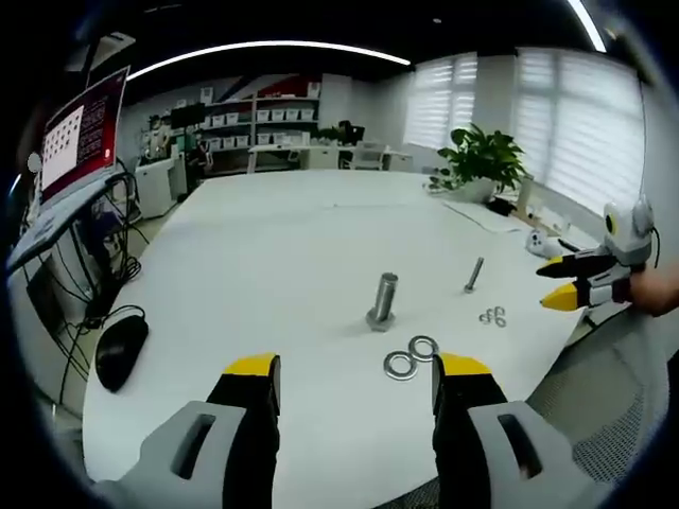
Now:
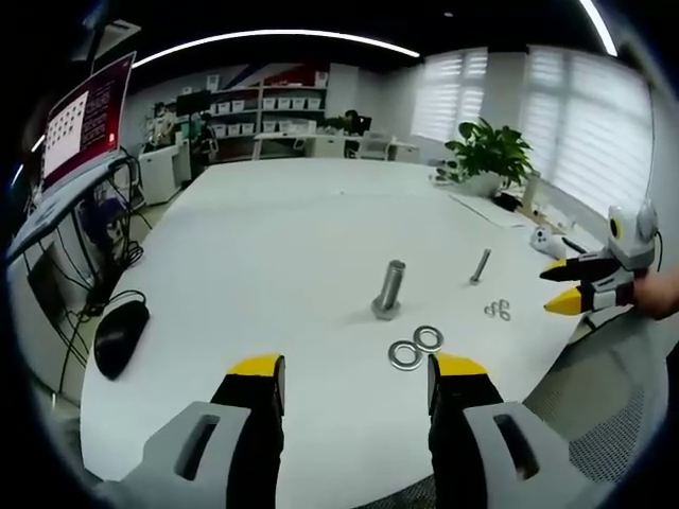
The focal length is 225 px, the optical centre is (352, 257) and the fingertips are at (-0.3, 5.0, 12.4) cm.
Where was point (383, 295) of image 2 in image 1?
[377, 307]
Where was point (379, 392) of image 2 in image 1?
[375, 402]
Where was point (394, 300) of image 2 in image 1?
[388, 312]
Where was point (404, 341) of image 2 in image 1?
[399, 352]
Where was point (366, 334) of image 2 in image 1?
[362, 346]
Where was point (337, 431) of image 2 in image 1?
[336, 439]
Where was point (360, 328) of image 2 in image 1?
[355, 340]
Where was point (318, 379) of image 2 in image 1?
[315, 389]
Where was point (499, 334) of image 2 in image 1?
[495, 340]
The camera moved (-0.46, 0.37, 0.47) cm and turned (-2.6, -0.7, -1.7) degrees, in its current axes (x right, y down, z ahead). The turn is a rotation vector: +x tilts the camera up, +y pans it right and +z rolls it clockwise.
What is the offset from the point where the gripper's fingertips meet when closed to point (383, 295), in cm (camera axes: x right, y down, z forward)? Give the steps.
In image 1: (377, 307)
Lens distortion: small
With the camera's turn undone = (377, 307) rotated by (2.6, 0.7, 1.7) degrees = (378, 297)
Disparity in x = 378 − 383 = -5 px, too small to triangulate
Depth by eye ≈ 24.0 cm
Right of the camera = (x − centre x) × depth / focal length = (383 − 352) × 24.0 / 225 = 3.3 cm
Down from the camera = (y − centre y) × depth / focal length = (295 − 257) × 24.0 / 225 = 4.1 cm
From the fingertips = (right, down, depth) − fingertips = (3.3, 4.1, 24.0) − (-0.3, 5.0, 12.4) = (3.6, -0.9, 11.6) cm
Between the fingers? no
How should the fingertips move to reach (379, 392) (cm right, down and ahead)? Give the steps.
In image 1: (375, 402)
Lens distortion: too large to triangulate
Depth by eye ≈ 17.3 cm
Right of the camera ≈ 2.4 cm
Down from the camera ≈ 12.0 cm
From the fingertips = (right, down, depth) − fingertips = (2.4, 12.0, 17.3) − (-0.3, 5.0, 12.4) = (2.7, 7.0, 4.9) cm
Between the fingers? no
